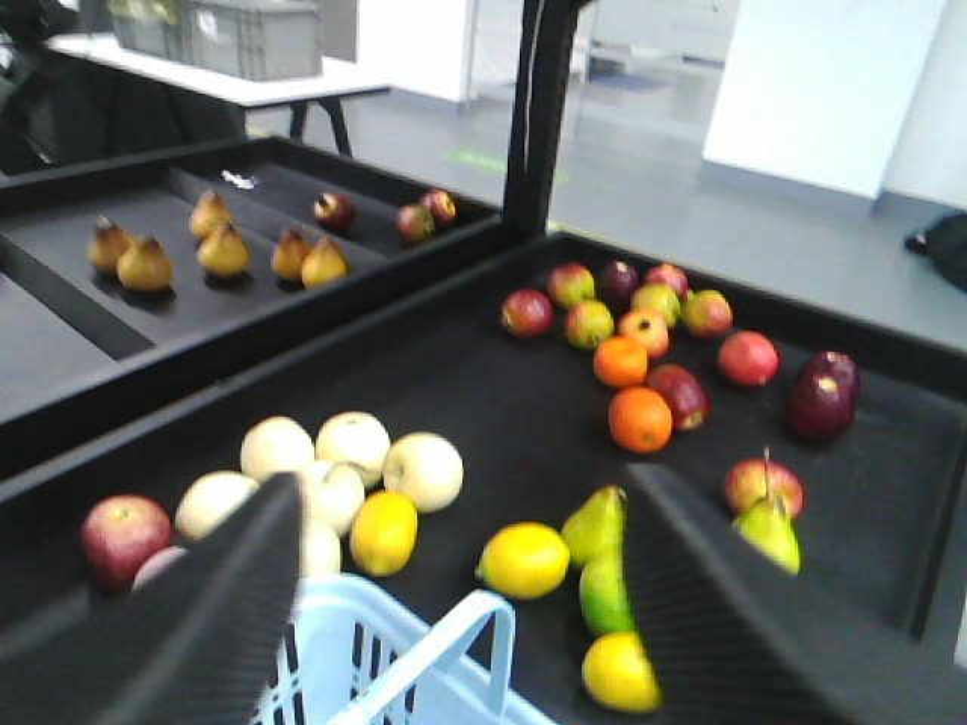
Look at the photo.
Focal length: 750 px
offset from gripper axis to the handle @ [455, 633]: 0.3 centimetres to the left and 19.8 centimetres down
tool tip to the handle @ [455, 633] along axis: 18.3 centimetres
